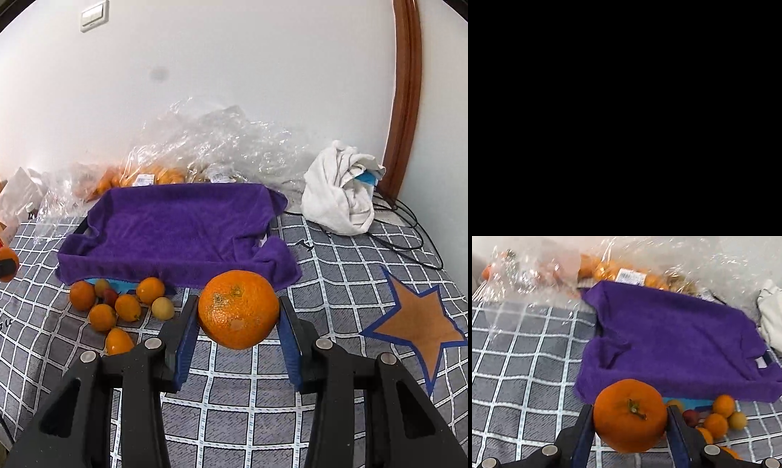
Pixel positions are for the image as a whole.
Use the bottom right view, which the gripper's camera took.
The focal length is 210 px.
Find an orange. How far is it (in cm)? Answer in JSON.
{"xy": [630, 415], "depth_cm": 9.8}
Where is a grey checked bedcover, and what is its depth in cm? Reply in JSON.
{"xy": [490, 393], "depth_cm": 20.9}
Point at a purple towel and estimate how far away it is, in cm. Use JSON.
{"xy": [678, 342], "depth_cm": 34.2}
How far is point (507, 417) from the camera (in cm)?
19.5
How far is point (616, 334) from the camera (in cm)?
29.7
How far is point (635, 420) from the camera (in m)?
0.096
